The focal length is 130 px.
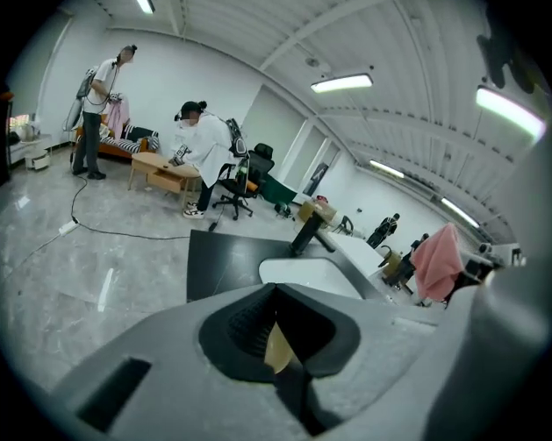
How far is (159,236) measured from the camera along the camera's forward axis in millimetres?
1059

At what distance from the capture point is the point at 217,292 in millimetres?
245

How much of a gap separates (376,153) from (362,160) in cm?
133.8

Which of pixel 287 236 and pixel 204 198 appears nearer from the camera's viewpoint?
pixel 204 198

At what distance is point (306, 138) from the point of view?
3497mm

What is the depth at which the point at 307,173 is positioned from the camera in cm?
427.0

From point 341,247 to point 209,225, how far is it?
1651mm

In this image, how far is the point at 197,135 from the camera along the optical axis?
100.8cm

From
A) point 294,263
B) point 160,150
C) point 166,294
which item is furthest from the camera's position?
point 160,150

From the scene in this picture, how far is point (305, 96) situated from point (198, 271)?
4.073m

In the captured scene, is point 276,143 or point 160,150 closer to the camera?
point 160,150

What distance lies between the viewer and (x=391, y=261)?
9.338 ft

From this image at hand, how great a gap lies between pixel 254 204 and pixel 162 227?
6.126 feet

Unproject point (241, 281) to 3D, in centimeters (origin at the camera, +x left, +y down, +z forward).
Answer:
(8.2, 14.9, 29.8)

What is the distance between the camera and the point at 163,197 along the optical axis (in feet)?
5.025

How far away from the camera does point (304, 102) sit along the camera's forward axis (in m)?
2.635

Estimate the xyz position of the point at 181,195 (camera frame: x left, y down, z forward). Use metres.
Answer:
(1.488, -0.396, 1.796)
